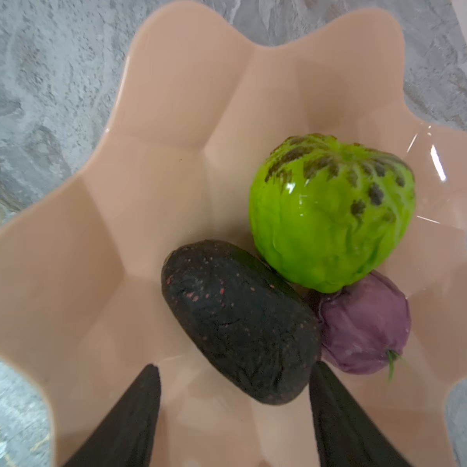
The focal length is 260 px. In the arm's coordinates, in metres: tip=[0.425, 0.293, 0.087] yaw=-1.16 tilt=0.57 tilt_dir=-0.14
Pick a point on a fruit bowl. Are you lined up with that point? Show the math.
Fruit bowl: pixel (67, 310)
Going straight down, the gripper lands at: (215, 353)
Offset right in the picture ≈ -0.056 m
Offset up in the picture ≈ 0.022 m
Picture right, in the arm's axes = (cos(yaw), sin(yaw)) = (cos(-1.16), sin(-1.16)) = (0.399, -0.917)
Picture up, in the arm's axes = (-sin(yaw), cos(yaw)) = (0.917, 0.399)
Move = offset right × picture right + offset up × picture up = -0.056 × (0.399, -0.917) + 0.022 × (0.917, 0.399) = (-0.002, 0.060) m
New position = tip + move = (0.425, 0.293) + (-0.002, 0.060) = (0.423, 0.353) m
Distance to move = √((-0.002)² + 0.060²) = 0.060 m
Lined up (within 0.02 m)? 0.060 ≥ 0.02, so no
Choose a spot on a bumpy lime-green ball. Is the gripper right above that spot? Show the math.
Bumpy lime-green ball: pixel (332, 192)
Going straight down, the gripper lands at: (215, 353)
Offset right in the picture ≈ 0.040 m
Offset up in the picture ≈ 0.064 m
Picture right, in the arm's axes = (cos(yaw), sin(yaw)) = (cos(-1.16), sin(-1.16)) = (0.399, -0.917)
Picture up, in the arm's axes = (-sin(yaw), cos(yaw)) = (0.917, 0.399)
Move = offset right × picture right + offset up × picture up = 0.040 × (0.399, -0.917) + 0.064 × (0.917, 0.399) = (0.075, -0.011) m
New position = tip + move = (0.425, 0.293) + (0.075, -0.011) = (0.500, 0.282) m
Distance to move = √(0.075² + (-0.011)²) = 0.076 m
Lined up (within 0.02 m)? 0.076 ≥ 0.02, so no
